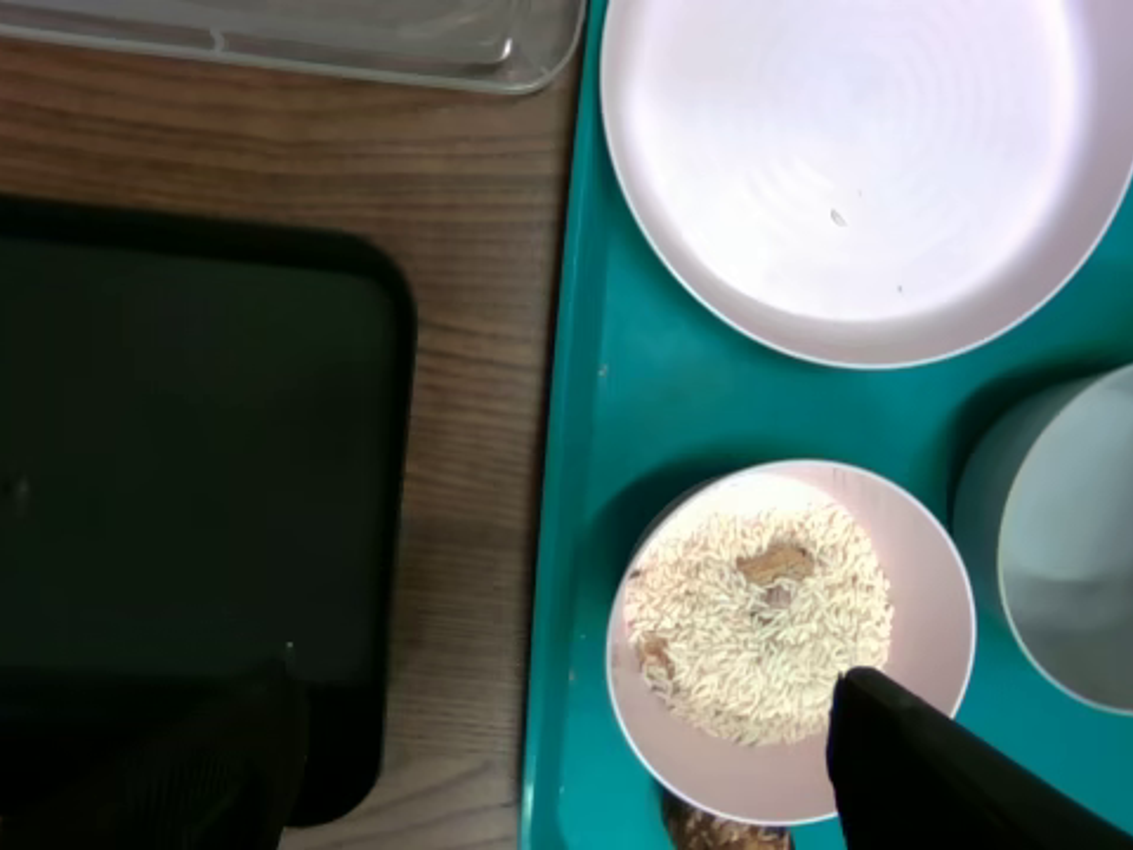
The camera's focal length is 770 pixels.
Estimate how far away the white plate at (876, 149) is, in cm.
26.3
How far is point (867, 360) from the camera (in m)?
0.26
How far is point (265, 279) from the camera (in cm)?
25.6
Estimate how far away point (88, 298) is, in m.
0.25
